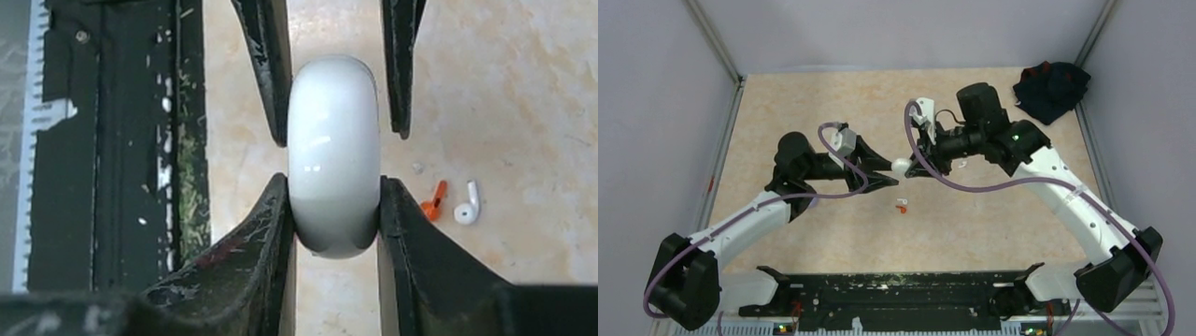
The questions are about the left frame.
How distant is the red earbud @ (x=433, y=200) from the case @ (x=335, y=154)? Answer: Roughly 29.6cm
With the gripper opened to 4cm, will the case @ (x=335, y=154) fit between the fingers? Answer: Yes
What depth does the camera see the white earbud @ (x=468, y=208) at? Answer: Roughly 40.3cm
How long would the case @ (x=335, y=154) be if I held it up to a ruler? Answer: Roughly 4.7cm
